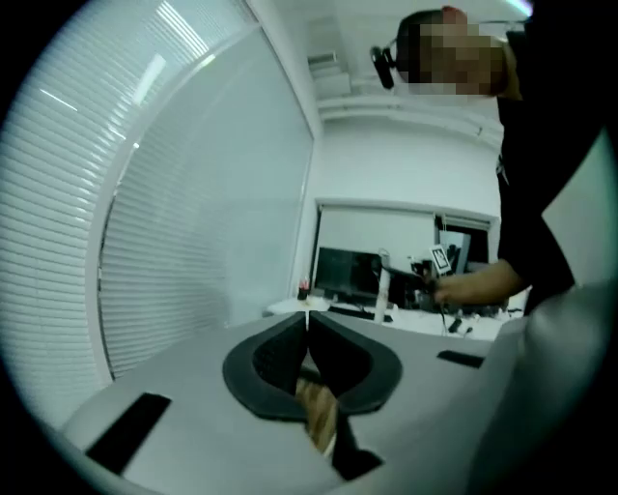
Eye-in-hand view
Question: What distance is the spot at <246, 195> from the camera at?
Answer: 0.668 m.

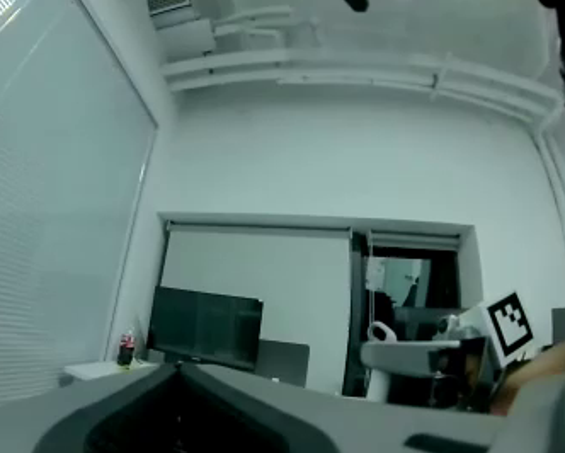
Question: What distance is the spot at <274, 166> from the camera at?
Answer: 1.800 m.

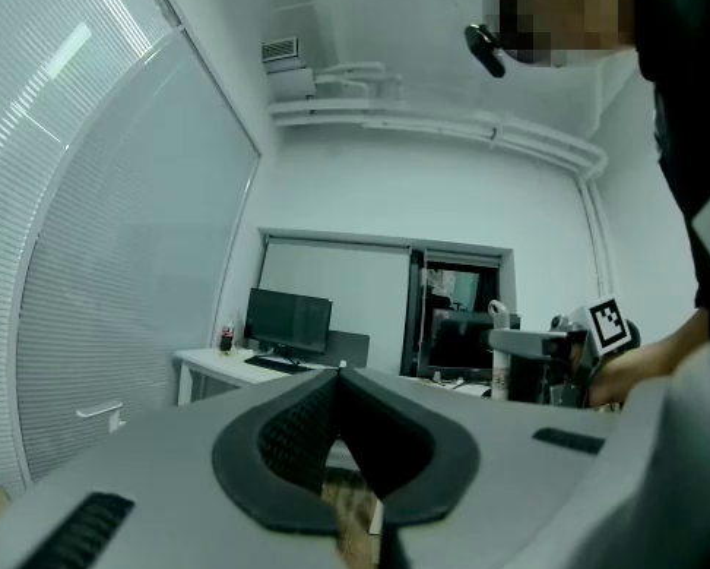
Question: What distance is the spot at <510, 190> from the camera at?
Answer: 1.728 m.

